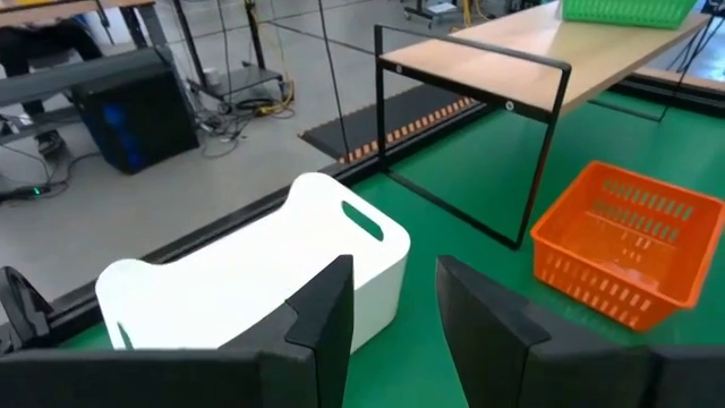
Tell me how much farther the gripper must advance to line up with the orange basket at (625, 234). Measure in millimeters.
239 millimetres
teleop check: sideways distance from claw to the orange basket at (625, 234) (millimeters)?
251 millimetres to the right
